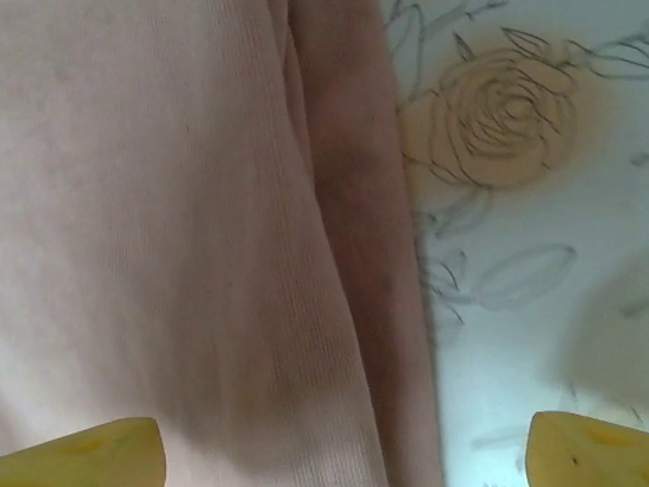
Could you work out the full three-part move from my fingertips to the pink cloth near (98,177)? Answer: 5.3 centimetres to the left, 3.2 centimetres up and 4.4 centimetres forward in the gripper frame.
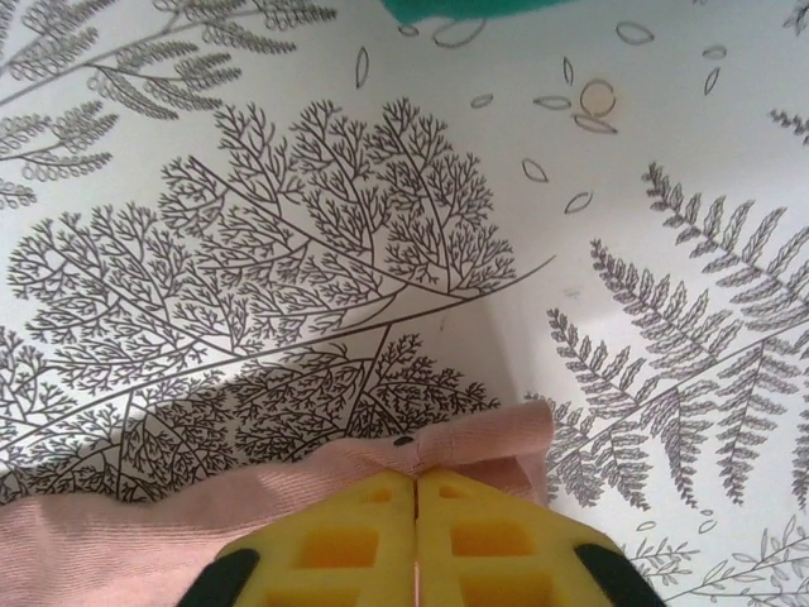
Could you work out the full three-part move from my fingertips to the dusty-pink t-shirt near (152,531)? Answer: 5.9 centimetres to the left, 2.2 centimetres down and 0.9 centimetres forward in the gripper frame.
